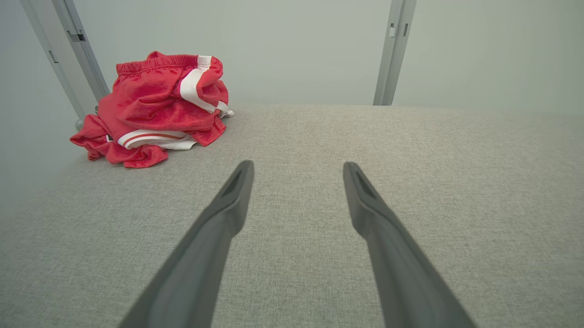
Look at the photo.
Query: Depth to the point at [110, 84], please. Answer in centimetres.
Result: 77.3 centimetres
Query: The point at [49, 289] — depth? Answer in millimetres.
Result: 177 millimetres
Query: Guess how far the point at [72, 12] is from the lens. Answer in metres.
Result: 0.660 metres
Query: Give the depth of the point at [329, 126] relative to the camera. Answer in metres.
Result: 0.372 metres
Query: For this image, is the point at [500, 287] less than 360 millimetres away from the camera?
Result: Yep
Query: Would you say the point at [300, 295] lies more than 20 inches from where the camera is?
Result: Nope
